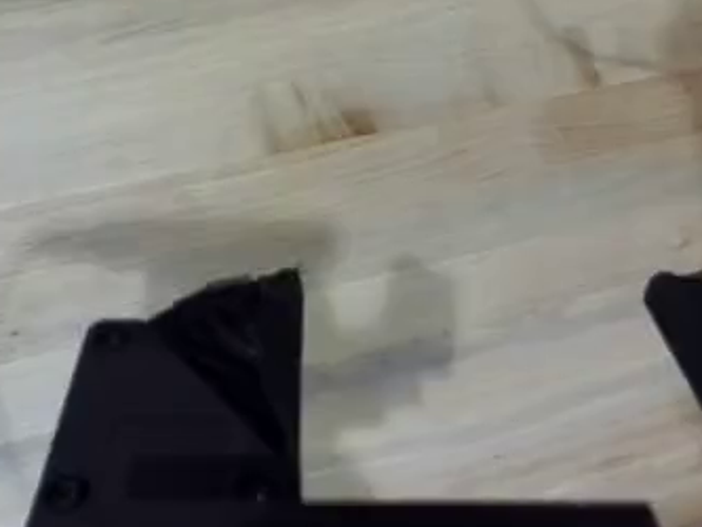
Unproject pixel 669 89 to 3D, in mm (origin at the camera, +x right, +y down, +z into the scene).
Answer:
(222, -122, 549)

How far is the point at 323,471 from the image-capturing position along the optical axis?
19.45 inches

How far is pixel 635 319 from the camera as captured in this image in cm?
54.0

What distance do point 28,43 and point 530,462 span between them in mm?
421

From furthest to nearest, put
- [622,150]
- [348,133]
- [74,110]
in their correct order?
[622,150] > [348,133] > [74,110]

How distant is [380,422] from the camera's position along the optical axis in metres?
0.502

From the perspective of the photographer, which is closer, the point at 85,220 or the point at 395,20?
the point at 85,220

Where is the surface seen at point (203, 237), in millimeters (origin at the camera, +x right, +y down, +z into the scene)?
(-94, -17, 481)

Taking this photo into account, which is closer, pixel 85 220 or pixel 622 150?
pixel 85 220

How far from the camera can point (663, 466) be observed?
54.2 cm

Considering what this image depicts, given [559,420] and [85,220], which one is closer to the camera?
[85,220]

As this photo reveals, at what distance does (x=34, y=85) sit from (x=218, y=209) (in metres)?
0.137

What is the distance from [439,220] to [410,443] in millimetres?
147

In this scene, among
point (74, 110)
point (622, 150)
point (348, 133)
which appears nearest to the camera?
point (74, 110)

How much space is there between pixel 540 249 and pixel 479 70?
12.8 centimetres

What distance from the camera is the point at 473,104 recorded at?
0.520 meters

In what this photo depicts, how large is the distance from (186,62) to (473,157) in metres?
0.199

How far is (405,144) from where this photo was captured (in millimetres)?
509

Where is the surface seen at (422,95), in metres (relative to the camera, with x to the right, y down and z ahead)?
(0.047, -0.112, 0.512)

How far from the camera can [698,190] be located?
0.552 metres

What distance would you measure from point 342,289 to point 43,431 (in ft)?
0.668

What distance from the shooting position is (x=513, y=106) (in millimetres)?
525

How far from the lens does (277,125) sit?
1.613ft
